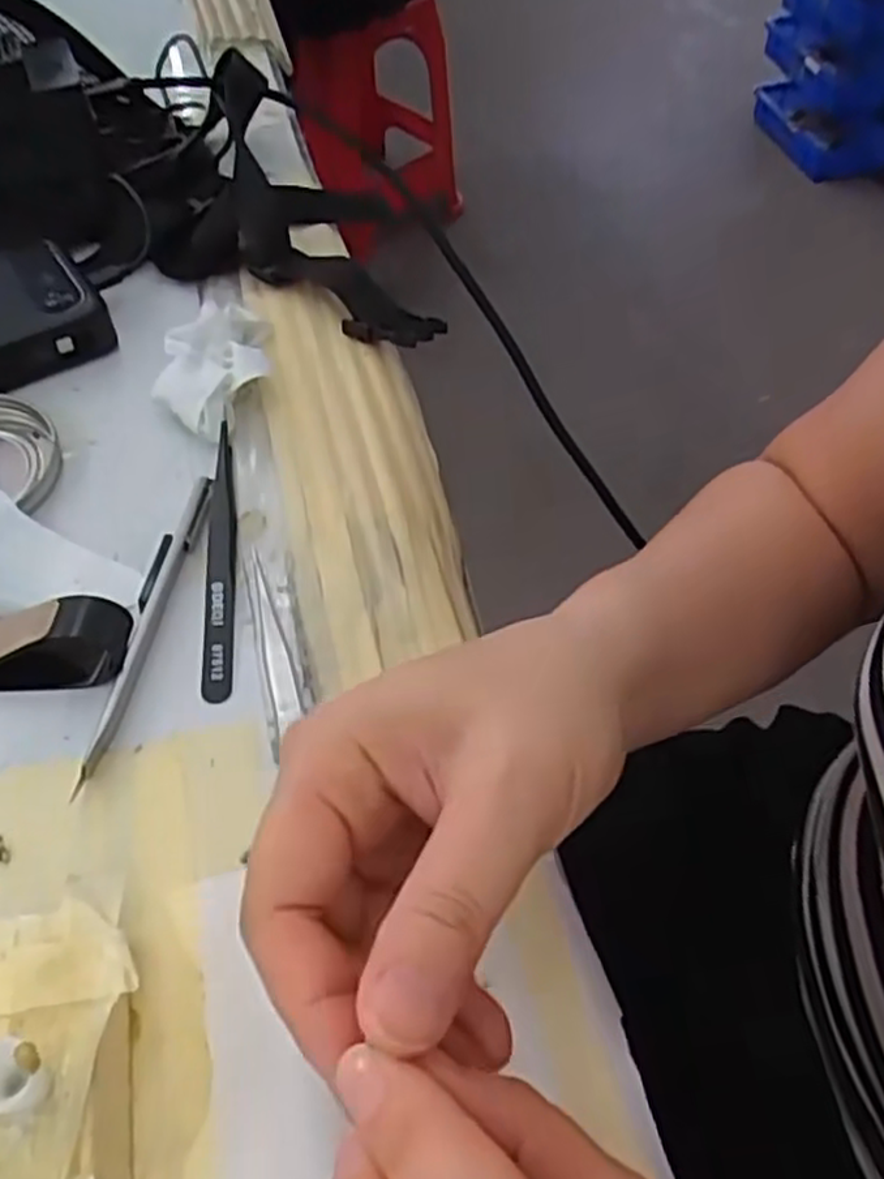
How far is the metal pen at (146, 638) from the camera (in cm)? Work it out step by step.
Edges: (207, 477), (71, 800)
True size across the view ≈ 12.5 cm
Size in the image = √((207 - 71)² + (800 - 477)²) = 350 px
Focal length ≈ 870 px
Depth = focal length × true size / size in the image = 870 × 12.5 / 350 = 31.1 cm
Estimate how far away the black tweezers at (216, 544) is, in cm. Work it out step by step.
Edges: (227, 423), (216, 704)
True size across the view ≈ 10.6 cm
Size in the image = √((227 - 216)² + (704 - 423)²) = 281 px
Depth = focal length × true size / size in the image = 870 × 10.6 / 281 = 32.8 cm
